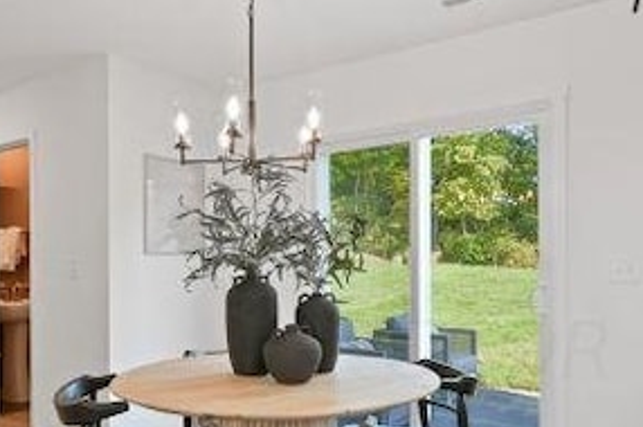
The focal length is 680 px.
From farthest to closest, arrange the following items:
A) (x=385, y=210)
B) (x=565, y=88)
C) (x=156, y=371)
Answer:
1. (x=385, y=210)
2. (x=565, y=88)
3. (x=156, y=371)

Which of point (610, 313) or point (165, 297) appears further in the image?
point (165, 297)

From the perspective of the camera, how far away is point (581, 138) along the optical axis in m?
3.30

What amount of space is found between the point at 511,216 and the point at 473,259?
31cm

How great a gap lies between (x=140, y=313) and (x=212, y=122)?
56.4 inches

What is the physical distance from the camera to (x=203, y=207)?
4.61 m

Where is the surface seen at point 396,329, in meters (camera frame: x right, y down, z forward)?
(0.43, 0.68, 3.94)

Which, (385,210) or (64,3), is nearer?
(64,3)

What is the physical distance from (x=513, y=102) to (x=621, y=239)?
33.9 inches

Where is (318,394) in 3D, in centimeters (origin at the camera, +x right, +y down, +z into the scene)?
(-1, 54, 197)

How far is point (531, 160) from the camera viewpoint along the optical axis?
3519mm

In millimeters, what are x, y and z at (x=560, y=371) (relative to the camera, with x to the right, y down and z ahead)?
(1148, 773, 3285)

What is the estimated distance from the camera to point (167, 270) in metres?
4.28

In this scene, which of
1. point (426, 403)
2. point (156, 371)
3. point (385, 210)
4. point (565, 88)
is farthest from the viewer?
point (385, 210)

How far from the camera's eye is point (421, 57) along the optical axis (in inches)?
152

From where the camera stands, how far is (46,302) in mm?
4240

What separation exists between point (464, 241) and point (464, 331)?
49 centimetres

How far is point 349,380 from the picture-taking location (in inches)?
86.1

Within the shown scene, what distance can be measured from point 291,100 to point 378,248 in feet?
3.80

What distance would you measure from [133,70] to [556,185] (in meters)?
2.52

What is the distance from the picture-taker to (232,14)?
11.2 feet

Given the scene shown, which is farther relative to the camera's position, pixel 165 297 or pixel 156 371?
pixel 165 297

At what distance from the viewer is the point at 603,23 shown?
10.7 ft
